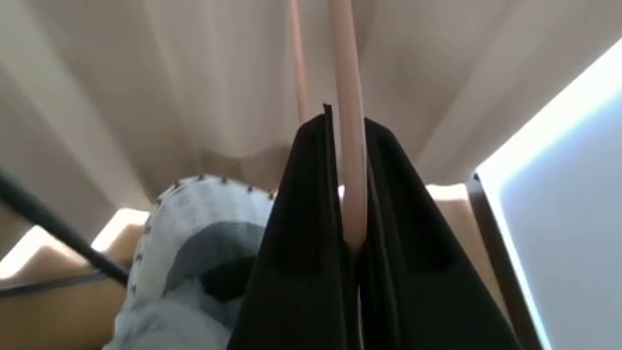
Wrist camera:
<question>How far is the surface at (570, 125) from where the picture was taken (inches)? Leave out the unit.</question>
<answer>33.2</answer>
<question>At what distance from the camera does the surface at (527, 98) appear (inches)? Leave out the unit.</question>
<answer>33.3</answer>
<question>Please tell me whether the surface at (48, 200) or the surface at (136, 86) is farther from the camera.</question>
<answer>surface at (48, 200)</answer>
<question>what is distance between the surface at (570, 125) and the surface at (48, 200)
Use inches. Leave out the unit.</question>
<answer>38.1</answer>
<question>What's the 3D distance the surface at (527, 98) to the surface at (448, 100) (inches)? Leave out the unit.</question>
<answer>7.1</answer>
